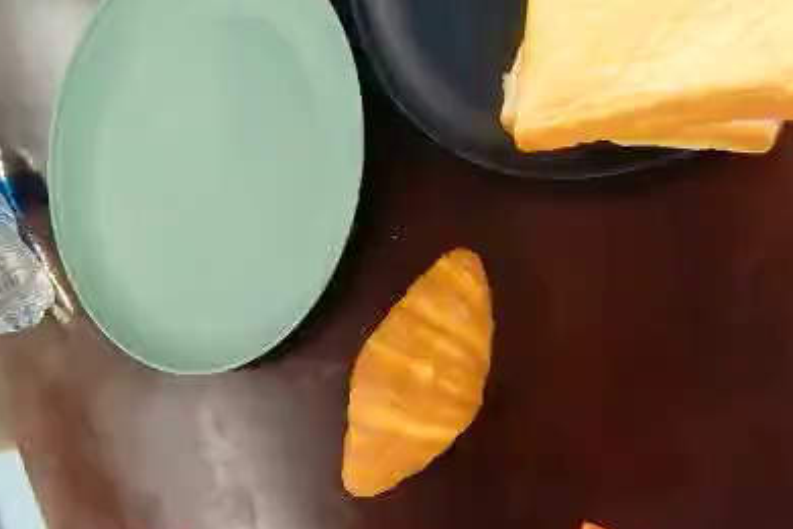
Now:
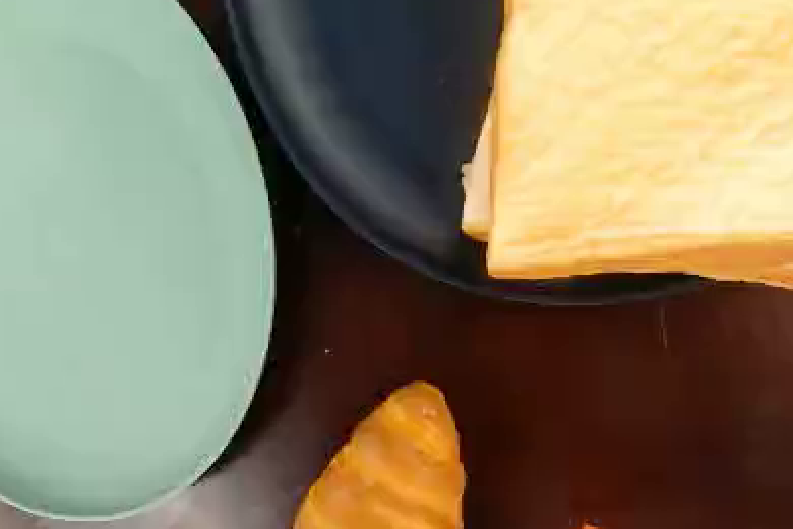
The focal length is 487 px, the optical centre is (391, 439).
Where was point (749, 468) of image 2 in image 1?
[727, 317]
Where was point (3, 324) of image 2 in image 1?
[157, 224]
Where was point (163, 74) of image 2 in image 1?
[297, 29]
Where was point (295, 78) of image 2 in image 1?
[390, 25]
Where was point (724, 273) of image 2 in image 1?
[692, 135]
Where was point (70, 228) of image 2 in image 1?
[216, 148]
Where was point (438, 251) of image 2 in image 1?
[484, 144]
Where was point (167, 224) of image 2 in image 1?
[287, 140]
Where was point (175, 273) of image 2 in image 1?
[289, 177]
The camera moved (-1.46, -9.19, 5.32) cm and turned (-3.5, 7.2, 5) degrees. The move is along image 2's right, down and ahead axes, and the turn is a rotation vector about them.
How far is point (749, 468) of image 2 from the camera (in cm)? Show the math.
Same point in image 1: (727, 317)
Lens distortion: small
Without the rotation = (727, 317) rotated by (3.5, -7.2, -5) degrees = (636, 270)
Shift in y = 270 - 468 = -198 px
Pixels from centre = 270 - 439 = -169 px
Depth = (focal length × move down - pixels from centre × move ahead) / shift = (487 × (-9.19) - (-169) × 5.32) / (-198) = (-4475.53 - (-899.08)) / (-198) = -3576.45 / (-198) = 18.1 cm
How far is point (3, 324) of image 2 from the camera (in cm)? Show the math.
Same point in image 1: (157, 224)
Lens distortion: small
Without the rotation = (157, 224) rotated by (3.5, -7.2, -5) degrees = (46, 196)
Shift in y = 196 - 324 = -128 px
Pixels from centre = 196 - 439 = -243 px
Depth = (focal length × move down - pixels from centre × move ahead) / shift = (487 × (-9.19) - (-243) × 5.32) / (-128) = (-4475.53 - (-1292.76)) / (-128) = -3182.77 / (-128) = 24.9 cm
